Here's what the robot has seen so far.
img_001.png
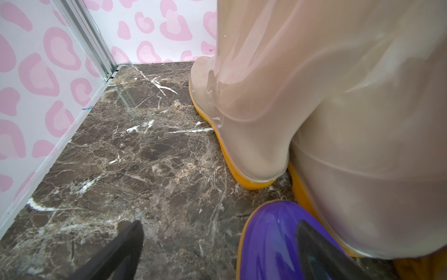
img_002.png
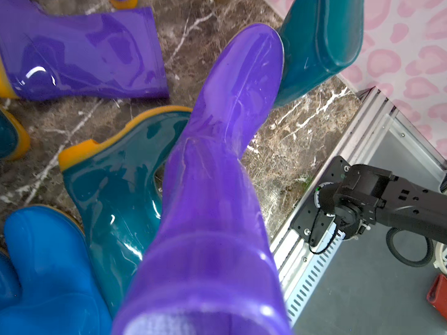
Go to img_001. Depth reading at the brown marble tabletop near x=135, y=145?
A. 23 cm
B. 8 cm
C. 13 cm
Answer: A
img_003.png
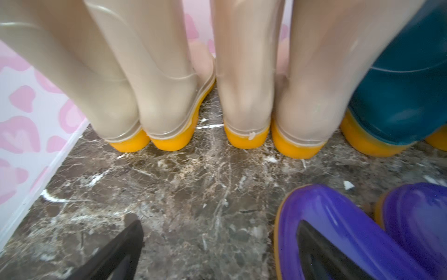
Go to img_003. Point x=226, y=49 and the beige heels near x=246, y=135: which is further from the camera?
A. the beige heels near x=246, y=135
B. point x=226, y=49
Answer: A
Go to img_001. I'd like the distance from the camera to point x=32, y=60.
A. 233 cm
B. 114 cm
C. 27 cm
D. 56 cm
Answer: C
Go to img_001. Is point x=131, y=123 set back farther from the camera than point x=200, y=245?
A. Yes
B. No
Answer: A
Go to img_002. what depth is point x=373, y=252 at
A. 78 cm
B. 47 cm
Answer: B
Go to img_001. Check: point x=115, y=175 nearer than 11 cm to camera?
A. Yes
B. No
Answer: B
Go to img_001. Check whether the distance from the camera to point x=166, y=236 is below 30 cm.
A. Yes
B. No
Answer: A
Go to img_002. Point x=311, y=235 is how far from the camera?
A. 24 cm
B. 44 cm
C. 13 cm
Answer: B
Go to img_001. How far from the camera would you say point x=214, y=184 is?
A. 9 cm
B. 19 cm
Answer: B
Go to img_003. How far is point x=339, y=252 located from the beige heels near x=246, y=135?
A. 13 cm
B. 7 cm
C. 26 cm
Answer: A
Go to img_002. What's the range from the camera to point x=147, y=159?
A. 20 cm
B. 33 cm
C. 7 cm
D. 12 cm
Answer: B
